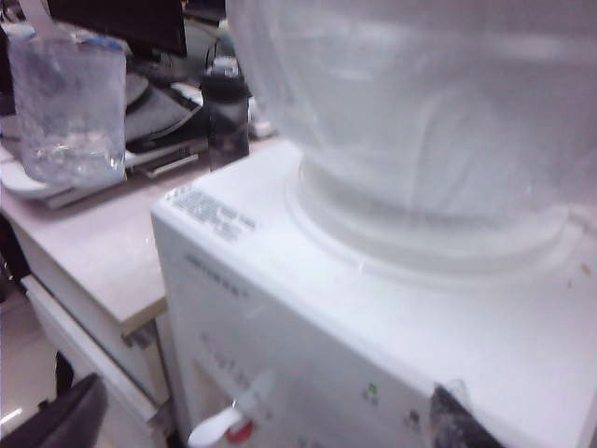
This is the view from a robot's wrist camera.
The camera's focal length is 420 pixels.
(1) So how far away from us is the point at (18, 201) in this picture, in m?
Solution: ~0.677 m
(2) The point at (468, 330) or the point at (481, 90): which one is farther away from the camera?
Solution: the point at (468, 330)
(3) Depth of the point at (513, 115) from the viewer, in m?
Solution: ~0.175 m
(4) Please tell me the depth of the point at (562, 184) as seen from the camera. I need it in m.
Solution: ~0.204 m
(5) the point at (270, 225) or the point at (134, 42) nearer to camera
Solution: the point at (270, 225)
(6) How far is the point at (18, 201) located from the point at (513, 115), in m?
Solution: ~0.738 m
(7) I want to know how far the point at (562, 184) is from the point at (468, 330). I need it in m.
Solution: ~0.087 m
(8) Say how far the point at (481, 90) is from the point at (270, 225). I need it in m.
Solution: ~0.168 m
